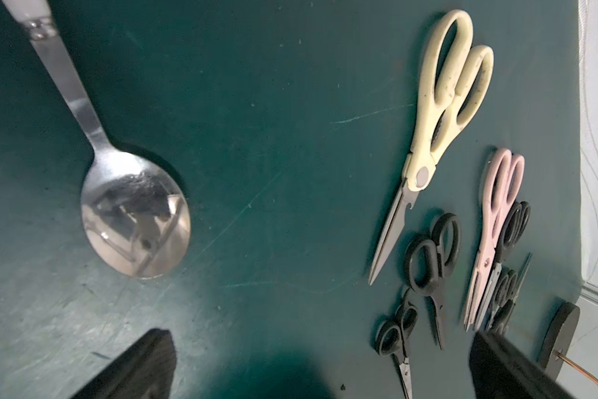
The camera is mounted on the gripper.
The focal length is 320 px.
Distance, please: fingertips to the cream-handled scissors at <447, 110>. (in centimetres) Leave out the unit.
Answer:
20
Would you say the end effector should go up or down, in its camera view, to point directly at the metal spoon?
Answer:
up
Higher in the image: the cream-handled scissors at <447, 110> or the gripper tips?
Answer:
the cream-handled scissors at <447, 110>
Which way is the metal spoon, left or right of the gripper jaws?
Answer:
left
